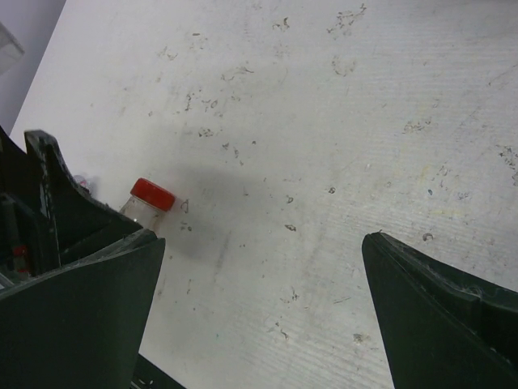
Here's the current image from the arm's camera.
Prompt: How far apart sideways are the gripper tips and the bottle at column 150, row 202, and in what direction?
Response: 11.4 centimetres to the left

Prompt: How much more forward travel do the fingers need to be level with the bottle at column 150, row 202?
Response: 13.7 centimetres

